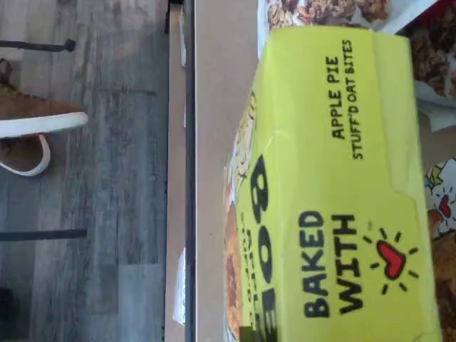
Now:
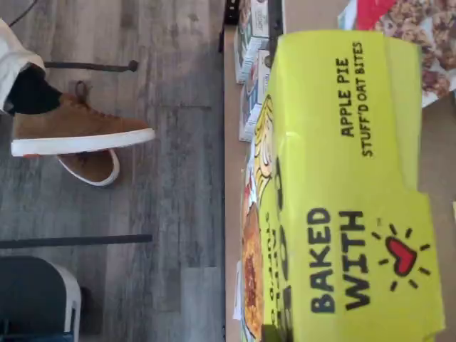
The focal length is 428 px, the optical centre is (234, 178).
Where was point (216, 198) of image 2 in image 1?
[159, 190]
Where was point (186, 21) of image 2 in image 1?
[130, 0]
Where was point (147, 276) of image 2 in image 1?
[81, 274]
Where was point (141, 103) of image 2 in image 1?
[78, 86]
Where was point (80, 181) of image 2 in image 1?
[5, 170]
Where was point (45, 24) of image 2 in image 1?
out of view
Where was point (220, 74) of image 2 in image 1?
[166, 57]
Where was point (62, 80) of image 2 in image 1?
out of view
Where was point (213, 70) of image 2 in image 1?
[158, 53]
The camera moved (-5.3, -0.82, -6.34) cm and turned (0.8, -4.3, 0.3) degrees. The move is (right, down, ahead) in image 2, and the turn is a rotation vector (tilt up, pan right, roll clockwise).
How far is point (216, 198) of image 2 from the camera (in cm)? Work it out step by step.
Same point in image 1: (159, 190)
Lens distortion: small
Corrected for the turn = (159, 190) rotated by (-0.8, 4.3, -0.3) degrees = (192, 196)
Shift in x = 192 - 216 = -24 px
Pixels from centre = 192 - 234 = -42 px
Depth = (focal length · move right - pixels from centre · move ahead) / shift = (428 · (-5.3) - (-42) · (-6.34)) / (-24) = (-2268.4 - 266.28) / (-24) = -2534.68 / (-24) = 105.6 cm
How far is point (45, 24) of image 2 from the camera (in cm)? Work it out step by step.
Same point in image 1: out of view, so can't triangulate
Depth by eye ≈ 117.7 cm
